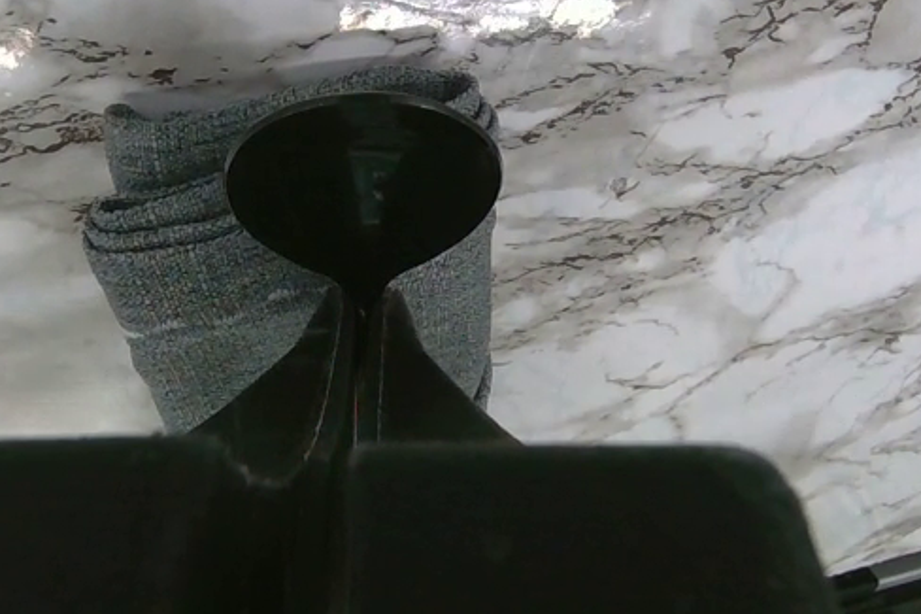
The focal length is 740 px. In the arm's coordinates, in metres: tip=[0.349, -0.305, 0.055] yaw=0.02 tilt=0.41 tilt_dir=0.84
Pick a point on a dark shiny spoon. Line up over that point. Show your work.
Dark shiny spoon: at (357, 184)
Spot straight below the gripper: (335, 213)
Error right in the picture ≈ -0.002 m
Error up in the picture ≈ 0.030 m
Picture right, in the arm's axes = (cos(yaw), sin(yaw)) = (cos(0.02), sin(0.02)) = (1.000, 0.020)
Picture up, in the arm's axes = (-sin(yaw), cos(yaw)) = (-0.020, 1.000)
Move = error right × picture right + error up × picture up = -0.002 × (1.000, 0.020) + 0.030 × (-0.020, 1.000) = (-0.003, 0.030) m
Goal = tip + move = (0.349, -0.305) + (-0.003, 0.030) = (0.346, -0.275) m
Length of the move = √((-0.003)² + 0.030²) = 0.030 m
Lined up to begin with (within 0.02 m)? 0.030 ≥ 0.02, so no
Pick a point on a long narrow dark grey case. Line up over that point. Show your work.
Long narrow dark grey case: at (193, 282)
Spot straight below the gripper: (335, 213)
Error right in the picture ≈ -0.034 m
Error up in the picture ≈ 0.000 m
Picture right, in the arm's axes = (cos(yaw), sin(yaw)) = (cos(0.02), sin(0.02)) = (1.000, 0.020)
Picture up, in the arm's axes = (-sin(yaw), cos(yaw)) = (-0.020, 1.000)
Move = error right × picture right + error up × picture up = -0.034 × (1.000, 0.020) + 0.000 × (-0.020, 1.000) = (-0.034, -0.001) m
Goal = tip + move = (0.349, -0.305) + (-0.034, -0.001) = (0.315, -0.306) m
Length of the move = √((-0.034)² + (-0.001)²) = 0.034 m
Lined up to begin with (within 0.02 m)? 0.034 ≥ 0.02, so no
